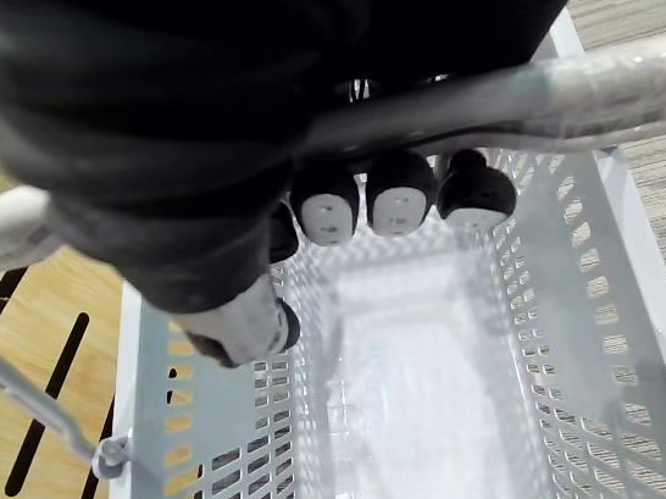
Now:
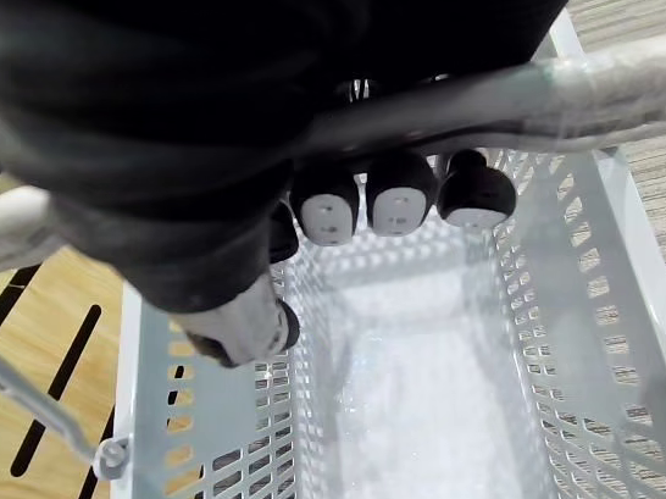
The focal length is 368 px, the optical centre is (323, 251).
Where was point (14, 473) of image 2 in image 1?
[8, 493]
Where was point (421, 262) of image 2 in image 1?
[420, 261]
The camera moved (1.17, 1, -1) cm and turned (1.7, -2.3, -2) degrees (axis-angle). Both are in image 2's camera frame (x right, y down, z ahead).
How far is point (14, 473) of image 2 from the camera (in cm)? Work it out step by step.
Match in image 1: (8, 493)
Lens distortion: small
Without the rotation = (8, 493) rotated by (-1.7, 2.3, 2) degrees = (19, 490)
Parallax in y = 490 - 473 = 17 px
Pixels from centre = 490 - 251 = 239 px
Depth = (focal length * move down - pixels from centre * move ahead) / parallax = (368 * 1 - 239 * (-1)) / 17 = (368 - (-239)) / 17 = 607 / 17 = 35.7 cm
